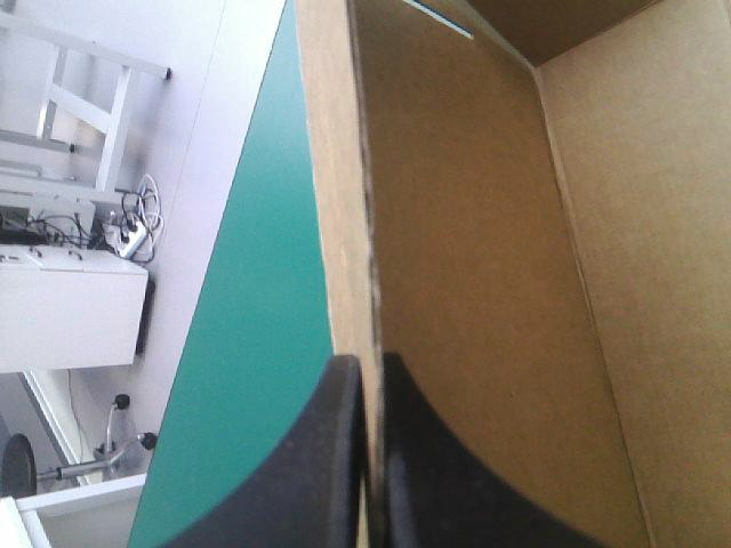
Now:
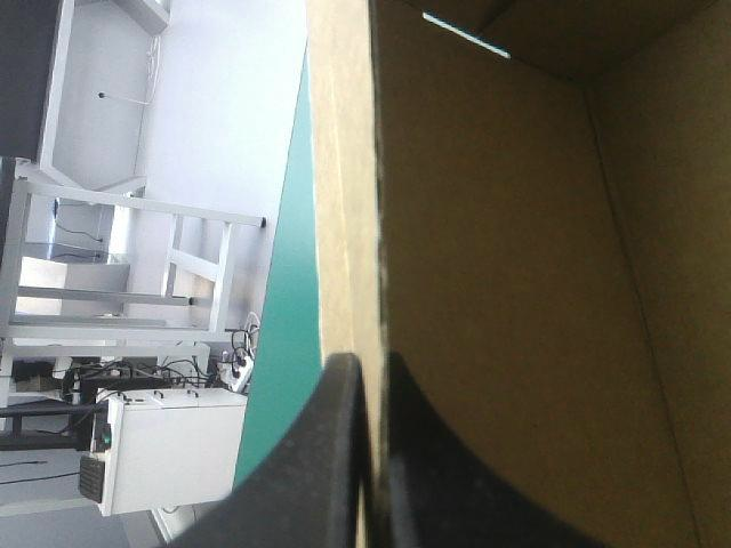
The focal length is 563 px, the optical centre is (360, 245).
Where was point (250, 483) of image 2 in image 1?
on the gripper
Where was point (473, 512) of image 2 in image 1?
on the gripper
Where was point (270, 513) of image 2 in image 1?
on the gripper
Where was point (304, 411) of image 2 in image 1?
on the gripper
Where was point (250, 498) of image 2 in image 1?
on the gripper
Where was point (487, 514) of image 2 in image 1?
on the gripper
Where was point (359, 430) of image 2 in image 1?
on the gripper
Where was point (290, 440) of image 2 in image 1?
on the gripper
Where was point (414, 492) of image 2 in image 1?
on the gripper
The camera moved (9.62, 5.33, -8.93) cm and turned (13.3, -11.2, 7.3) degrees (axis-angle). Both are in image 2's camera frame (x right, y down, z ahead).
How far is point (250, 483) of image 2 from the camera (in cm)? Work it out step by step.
Match in image 1: it moves with the camera, so can't triangulate
Estimated depth ≈ 7.2 cm
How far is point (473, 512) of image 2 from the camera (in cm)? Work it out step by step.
Match in image 1: it moves with the camera, so can't triangulate
Estimated depth ≈ 6.4 cm
